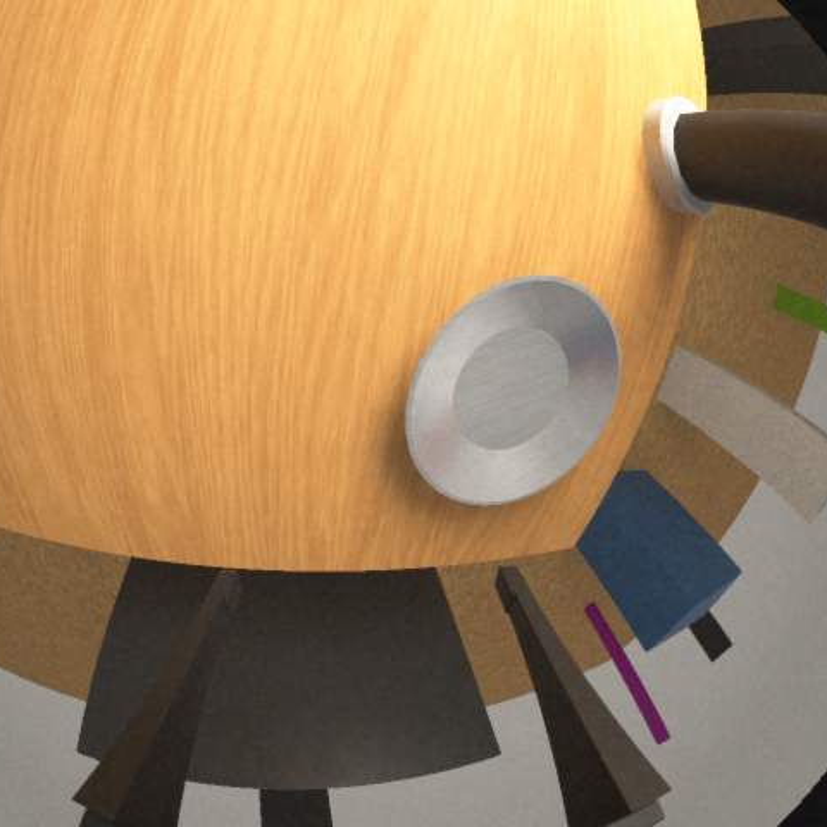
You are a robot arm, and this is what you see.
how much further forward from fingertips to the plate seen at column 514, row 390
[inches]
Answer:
approximately 4.5in
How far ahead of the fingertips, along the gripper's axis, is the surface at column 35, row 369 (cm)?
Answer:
approximately 6.9cm
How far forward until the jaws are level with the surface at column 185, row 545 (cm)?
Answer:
approximately 10.6cm
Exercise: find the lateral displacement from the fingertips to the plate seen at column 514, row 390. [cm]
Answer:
right: 9.2cm
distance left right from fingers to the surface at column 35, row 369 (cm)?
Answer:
left: 20.8cm
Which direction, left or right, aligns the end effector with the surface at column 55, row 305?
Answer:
left
